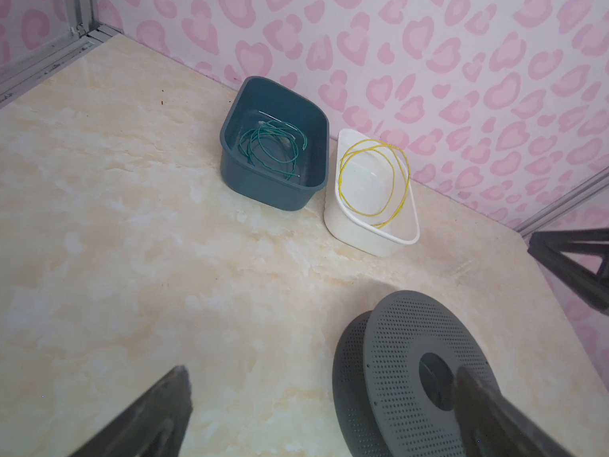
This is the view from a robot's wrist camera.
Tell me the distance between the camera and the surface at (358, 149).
Approximately 22.0 inches.

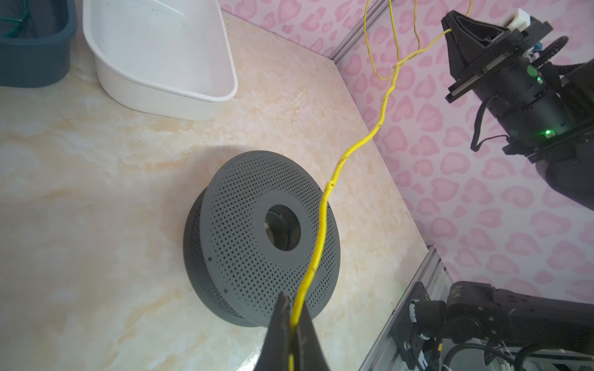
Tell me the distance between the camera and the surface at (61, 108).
Approximately 8.7 inches.

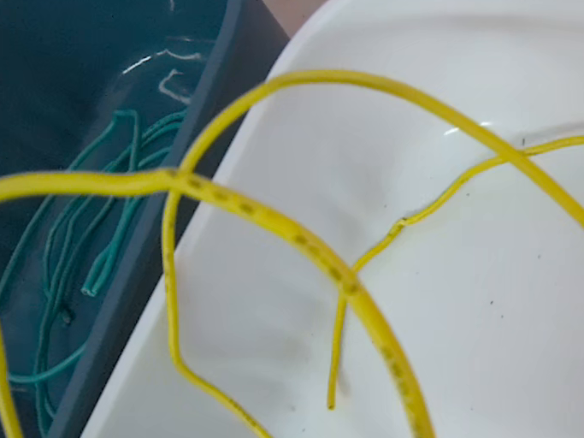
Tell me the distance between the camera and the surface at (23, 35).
Approximately 12.7 inches.

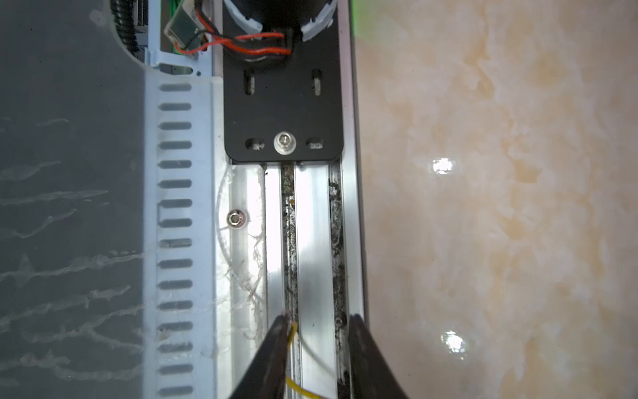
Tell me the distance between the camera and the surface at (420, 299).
Approximately 5.6 inches.

